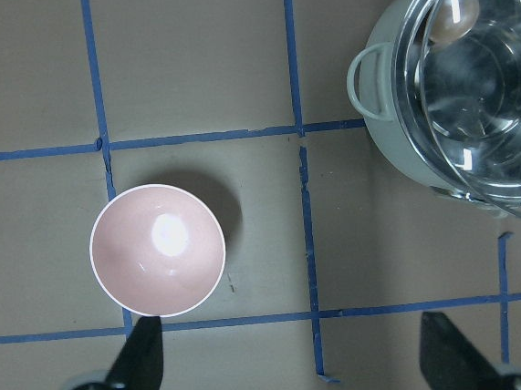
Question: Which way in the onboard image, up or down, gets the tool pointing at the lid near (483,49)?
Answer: up

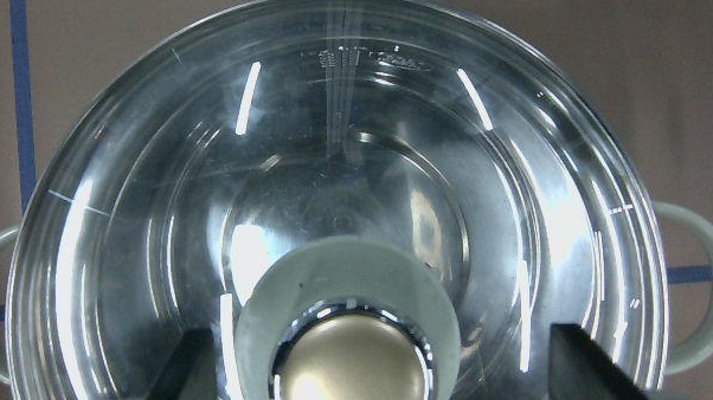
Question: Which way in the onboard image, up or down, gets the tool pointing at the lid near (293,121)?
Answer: up

